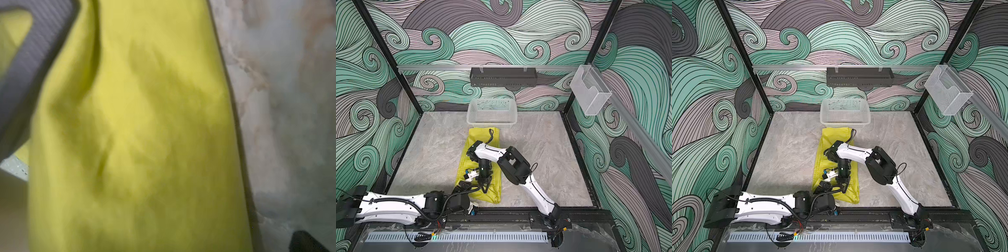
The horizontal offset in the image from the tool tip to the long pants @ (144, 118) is 0.013 meters left.
